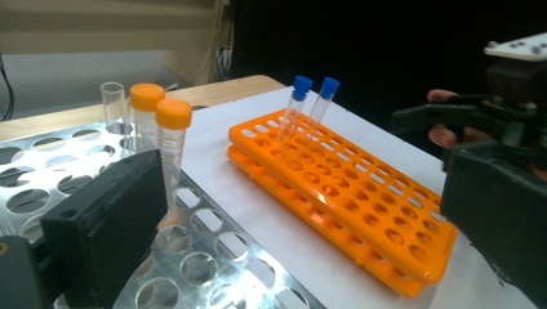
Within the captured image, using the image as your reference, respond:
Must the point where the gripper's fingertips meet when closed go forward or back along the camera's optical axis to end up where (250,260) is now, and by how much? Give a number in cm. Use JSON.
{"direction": "forward", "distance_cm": 4.9}

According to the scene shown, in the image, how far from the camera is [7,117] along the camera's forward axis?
4.021 feet

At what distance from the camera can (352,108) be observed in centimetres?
119.4

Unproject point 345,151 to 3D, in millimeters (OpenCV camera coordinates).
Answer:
(86, -4, 335)

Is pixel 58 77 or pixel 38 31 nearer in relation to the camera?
pixel 38 31

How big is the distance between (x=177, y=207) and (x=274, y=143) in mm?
157

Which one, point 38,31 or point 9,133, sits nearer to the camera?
point 9,133

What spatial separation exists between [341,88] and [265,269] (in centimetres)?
115.0

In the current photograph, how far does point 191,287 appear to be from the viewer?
0.456 feet

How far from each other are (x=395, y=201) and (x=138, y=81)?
75.16 inches

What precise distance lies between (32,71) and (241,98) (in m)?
1.787

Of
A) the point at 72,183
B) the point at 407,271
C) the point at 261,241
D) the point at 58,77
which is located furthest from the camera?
the point at 58,77

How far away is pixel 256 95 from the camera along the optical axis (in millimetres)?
513

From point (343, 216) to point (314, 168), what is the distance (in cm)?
6.4

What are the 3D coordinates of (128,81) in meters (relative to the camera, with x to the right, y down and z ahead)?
(-0.942, -0.474, 1.809)

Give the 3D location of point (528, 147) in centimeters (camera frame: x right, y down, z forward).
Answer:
(22.1, -0.6, 24.0)

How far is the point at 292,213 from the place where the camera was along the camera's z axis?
0.300 m

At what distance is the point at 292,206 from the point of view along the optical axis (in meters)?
0.283

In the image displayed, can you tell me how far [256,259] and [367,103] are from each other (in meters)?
1.093

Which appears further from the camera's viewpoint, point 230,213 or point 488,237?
point 230,213

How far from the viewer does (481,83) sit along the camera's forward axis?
864 mm

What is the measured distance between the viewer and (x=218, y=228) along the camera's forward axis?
172mm

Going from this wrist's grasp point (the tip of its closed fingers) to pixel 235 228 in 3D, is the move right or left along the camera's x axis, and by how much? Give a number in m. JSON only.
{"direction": "left", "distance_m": 0.034}

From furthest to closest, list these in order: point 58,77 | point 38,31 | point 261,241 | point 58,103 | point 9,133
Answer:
point 58,77 > point 58,103 > point 38,31 > point 9,133 > point 261,241

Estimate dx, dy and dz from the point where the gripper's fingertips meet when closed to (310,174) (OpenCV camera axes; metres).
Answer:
(0.028, 0.018, 0.174)

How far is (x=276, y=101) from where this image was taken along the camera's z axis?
51.7cm

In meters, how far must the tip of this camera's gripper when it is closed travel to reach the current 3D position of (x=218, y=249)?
0.083
